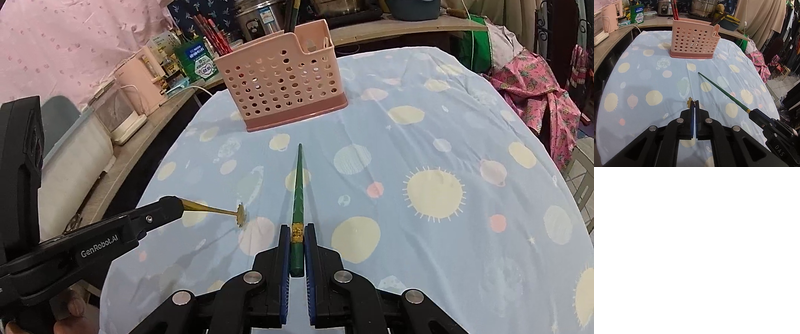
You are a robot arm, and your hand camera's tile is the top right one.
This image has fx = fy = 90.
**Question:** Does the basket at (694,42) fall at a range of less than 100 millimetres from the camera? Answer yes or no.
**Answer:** no

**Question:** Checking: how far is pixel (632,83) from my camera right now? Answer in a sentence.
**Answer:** The estimated depth of pixel (632,83) from the camera is 217 millimetres.

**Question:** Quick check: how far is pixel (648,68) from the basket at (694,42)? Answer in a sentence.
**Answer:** The distance separating pixel (648,68) and the basket at (694,42) is roughly 182 millimetres.

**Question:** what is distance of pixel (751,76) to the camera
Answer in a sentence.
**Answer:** In this image, the depth of pixel (751,76) is roughly 363 millimetres.

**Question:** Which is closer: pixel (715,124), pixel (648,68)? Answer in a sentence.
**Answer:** In the depth comparison of pixel (715,124) and pixel (648,68), the closer one is pixel (715,124).

